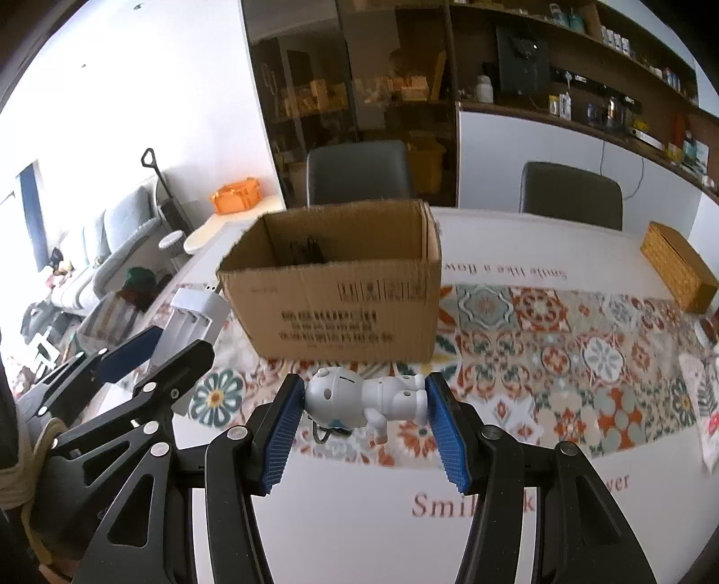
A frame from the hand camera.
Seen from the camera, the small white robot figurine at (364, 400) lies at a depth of 10.1 centimeters.
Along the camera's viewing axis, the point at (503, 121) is 74.8 centimeters out.
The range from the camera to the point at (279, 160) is 114.5 centimeters.
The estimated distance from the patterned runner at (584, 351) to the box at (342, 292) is 34.9 centimeters.
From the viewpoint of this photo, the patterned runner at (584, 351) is 30.2 centimeters away.
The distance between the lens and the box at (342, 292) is 26.0 centimeters.
